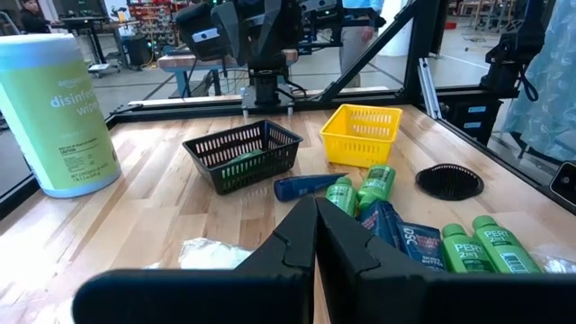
### For a person standing where the camera is and facing the same way, which hand, left or right, is farther from the black disc?
Left

### Sideways bump of the black disc with the gripper: leading edge is left or right, camera view?
Right

### Is the sign of range_to(the green bottle at [513, 261]) minus range_to(the black disc) positive or negative?
Negative

### Reading the photo row by row from the bottom, which of the green bottle at [513, 261] or the black disc would you reach first?
The green bottle

